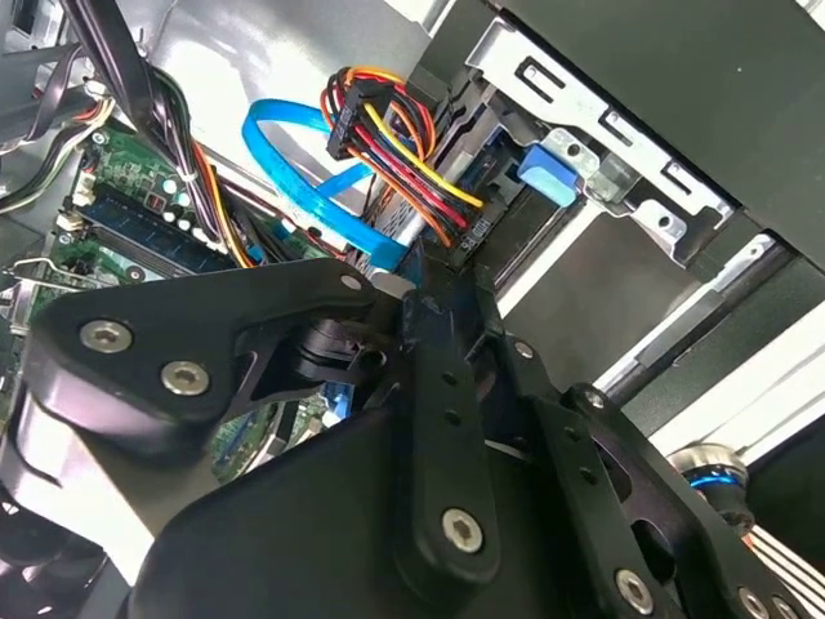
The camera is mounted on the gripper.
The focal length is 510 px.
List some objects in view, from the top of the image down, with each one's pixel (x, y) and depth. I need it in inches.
1. black cable bundle: [99, 26], 6.0 in
2. black cable bundle: [56, 88], 7.9 in
3. black cable bundle: [172, 107], 8.5 in
4. black cable bundle: [49, 161], 11.1 in
5. blue plastic latch: [539, 169], 5.4 in
6. black cable bundle: [259, 234], 10.0 in
7. green motherboard: [80, 254], 12.3 in

